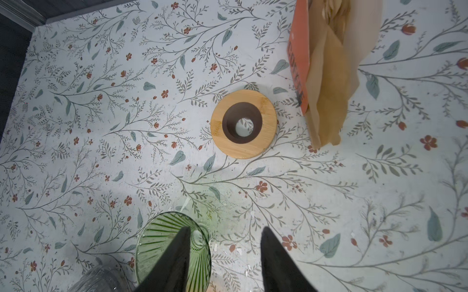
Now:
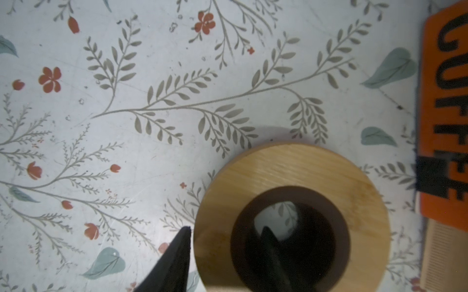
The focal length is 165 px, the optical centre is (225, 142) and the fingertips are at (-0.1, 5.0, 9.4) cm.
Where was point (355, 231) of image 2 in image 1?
[263, 114]
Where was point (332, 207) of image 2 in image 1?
[254, 106]
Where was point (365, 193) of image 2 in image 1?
[264, 101]
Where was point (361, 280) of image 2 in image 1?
[268, 130]
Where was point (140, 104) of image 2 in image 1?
[193, 95]
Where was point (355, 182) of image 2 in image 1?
[259, 98]
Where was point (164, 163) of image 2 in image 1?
[200, 114]
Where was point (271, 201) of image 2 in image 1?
[236, 111]
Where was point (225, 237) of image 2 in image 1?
[220, 122]
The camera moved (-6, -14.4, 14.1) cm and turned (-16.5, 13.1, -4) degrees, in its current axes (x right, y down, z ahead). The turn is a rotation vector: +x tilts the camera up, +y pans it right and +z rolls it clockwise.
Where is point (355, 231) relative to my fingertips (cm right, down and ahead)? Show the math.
In image 1: (263, 114)
Lens distortion: small
Without the rotation = (263, 114) rotated by (16.5, -13.1, 4) degrees = (230, 64)
Parallax in y = 64 − 231 = -167 px
Pixels from centre = 64 − 142 = -78 px
Depth = (focal length × move down − pixels from centre × move ahead) / parallax = (165 × (-14.4) − (-78) × 14.1) / (-167) = (-2376 − (-1099.8)) / (-167) = -1276.2 / (-167) = 7.6 cm
Right of the camera ≈ 6.1 cm
Down from the camera ≈ 3.9 cm
From the fingertips = (right, down, depth) − fingertips = (6.1, 3.9, 7.6) − (-0.1, 5.0, 9.4) = (6.2, -1.1, -1.8) cm
If I closed now, would that point be between the fingertips? no
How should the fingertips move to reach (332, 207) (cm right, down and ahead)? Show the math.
In image 1: (254, 106)
Lens distortion: small
Without the rotation = (254, 106) rotated by (16.5, -13.1, 4) degrees = (221, 53)
Parallax in y = 53 − 207 = -154 px
Pixels from centre = 53 − 142 = -89 px
Depth = (focal length × move down − pixels from centre × move ahead) / parallax = (165 × (-14.4) − (-89) × 14.1) / (-154) = (-2376 − (-1254.9)) / (-154) = -1121.1 / (-154) = 7.3 cm
Right of the camera ≈ 4.8 cm
Down from the camera ≈ 2.7 cm
From the fingertips = (right, down, depth) − fingertips = (4.8, 2.7, 7.3) − (-0.1, 5.0, 9.4) = (4.9, -2.3, -2.1) cm
If I closed now, would that point be between the fingertips? no
